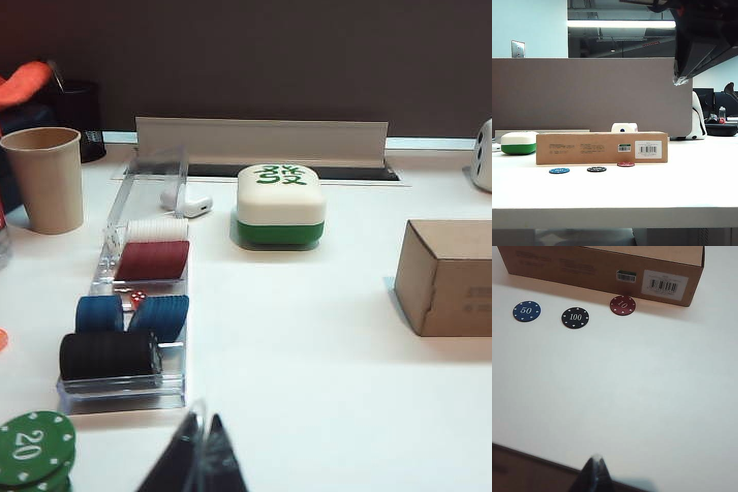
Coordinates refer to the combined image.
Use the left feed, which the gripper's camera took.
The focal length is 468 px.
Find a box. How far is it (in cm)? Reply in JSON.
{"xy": [482, 277], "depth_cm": 32.9}
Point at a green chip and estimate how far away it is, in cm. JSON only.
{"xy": [26, 448], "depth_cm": 20.0}
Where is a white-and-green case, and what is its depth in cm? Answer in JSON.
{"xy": [280, 206], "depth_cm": 43.4}
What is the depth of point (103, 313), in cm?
30.7
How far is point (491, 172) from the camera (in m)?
0.580
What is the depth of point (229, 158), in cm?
69.4
